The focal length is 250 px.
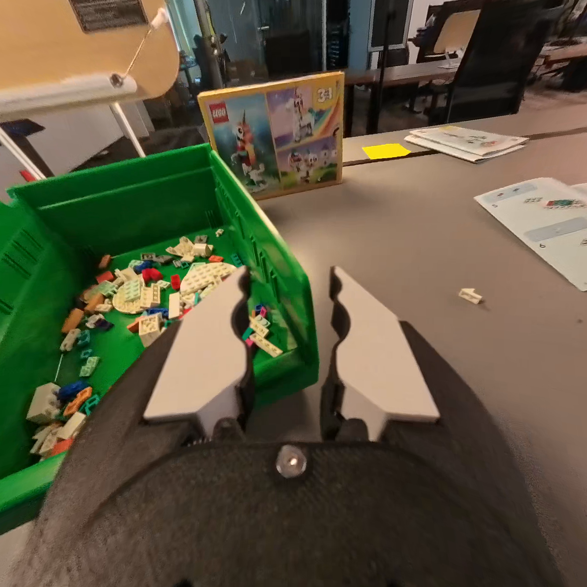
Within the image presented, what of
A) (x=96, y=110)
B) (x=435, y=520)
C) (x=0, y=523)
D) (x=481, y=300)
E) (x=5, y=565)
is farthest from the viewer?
(x=96, y=110)

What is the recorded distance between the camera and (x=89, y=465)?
5.2 cm

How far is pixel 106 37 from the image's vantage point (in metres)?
0.276

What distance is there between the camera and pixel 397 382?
0.232 feet

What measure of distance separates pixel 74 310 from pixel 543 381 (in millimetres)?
404

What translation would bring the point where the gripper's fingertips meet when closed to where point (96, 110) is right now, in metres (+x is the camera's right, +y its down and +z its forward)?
(-2.960, -2.733, 3.541)

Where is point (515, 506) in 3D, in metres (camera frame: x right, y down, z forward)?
(0.043, 0.041, 0.048)

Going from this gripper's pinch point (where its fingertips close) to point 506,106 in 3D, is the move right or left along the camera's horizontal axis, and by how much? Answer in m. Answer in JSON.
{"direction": "right", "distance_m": 1.476}

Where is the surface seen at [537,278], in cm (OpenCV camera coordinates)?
(23.3, -1.4, 23.5)

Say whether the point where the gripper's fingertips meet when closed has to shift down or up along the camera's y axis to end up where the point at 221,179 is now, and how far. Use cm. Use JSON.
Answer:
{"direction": "up", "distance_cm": 10.4}

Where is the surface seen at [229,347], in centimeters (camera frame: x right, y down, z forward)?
(-2.1, 1.8, 8.1)

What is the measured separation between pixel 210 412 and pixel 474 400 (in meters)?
0.070

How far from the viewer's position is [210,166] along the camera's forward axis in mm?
306

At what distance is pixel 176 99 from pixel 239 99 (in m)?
6.178

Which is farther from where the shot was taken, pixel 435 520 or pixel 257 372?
pixel 257 372

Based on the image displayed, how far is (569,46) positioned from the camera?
6.477 ft

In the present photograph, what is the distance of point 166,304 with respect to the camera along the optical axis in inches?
10.05

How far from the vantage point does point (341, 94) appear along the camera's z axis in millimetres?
332

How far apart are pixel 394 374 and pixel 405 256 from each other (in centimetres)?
23.3

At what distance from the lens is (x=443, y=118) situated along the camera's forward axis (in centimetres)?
179.2

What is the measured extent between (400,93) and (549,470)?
12.175 ft

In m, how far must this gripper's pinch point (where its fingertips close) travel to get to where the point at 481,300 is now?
0.186

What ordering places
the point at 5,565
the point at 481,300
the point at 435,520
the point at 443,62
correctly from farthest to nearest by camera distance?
the point at 443,62
the point at 481,300
the point at 5,565
the point at 435,520

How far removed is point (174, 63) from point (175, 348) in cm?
38.7

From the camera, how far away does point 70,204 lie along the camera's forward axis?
0.903 feet

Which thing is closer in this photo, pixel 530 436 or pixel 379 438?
pixel 379 438

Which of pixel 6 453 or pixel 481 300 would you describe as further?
pixel 481 300
